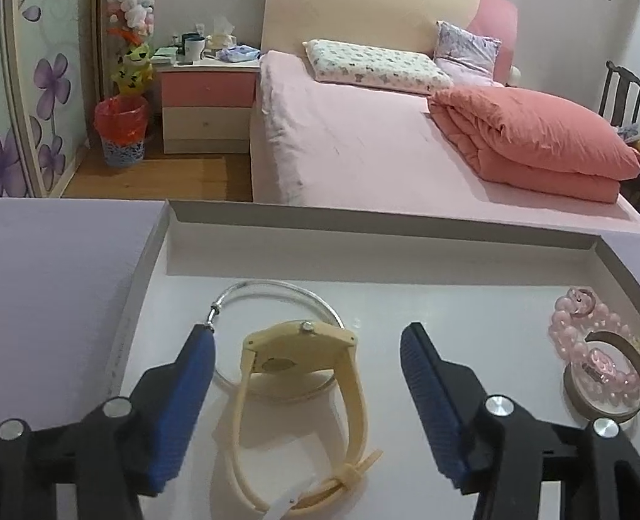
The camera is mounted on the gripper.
Locate a cream watch and estimate the distance from the camera (cm).
column 301, row 412, 16 cm
